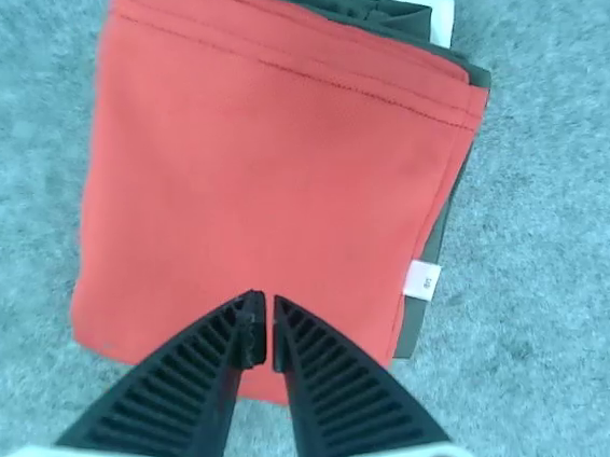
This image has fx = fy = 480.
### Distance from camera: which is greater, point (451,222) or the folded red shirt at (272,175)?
Point (451,222) is the farther one.

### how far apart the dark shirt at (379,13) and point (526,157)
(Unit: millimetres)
roughly 120 millimetres

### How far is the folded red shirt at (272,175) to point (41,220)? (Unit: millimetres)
Estimated: 126 millimetres.

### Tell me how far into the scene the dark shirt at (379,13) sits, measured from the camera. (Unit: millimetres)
Close to 214 millimetres.

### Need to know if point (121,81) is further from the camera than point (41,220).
no

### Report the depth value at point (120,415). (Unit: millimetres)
Point (120,415) sits about 86 millimetres away.

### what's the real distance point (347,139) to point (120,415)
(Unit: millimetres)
Looks like 146 millimetres.

